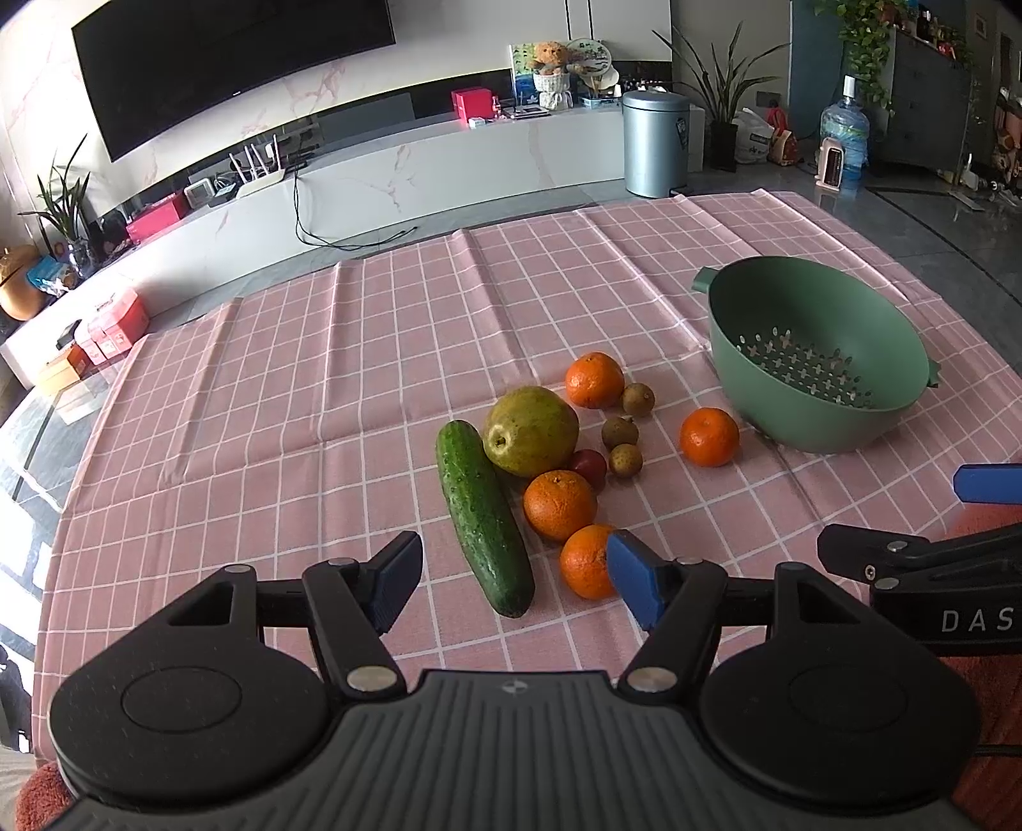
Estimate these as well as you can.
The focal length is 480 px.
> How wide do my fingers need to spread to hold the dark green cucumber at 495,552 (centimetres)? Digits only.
3.5
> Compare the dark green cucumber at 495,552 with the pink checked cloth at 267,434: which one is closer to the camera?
dark green cucumber
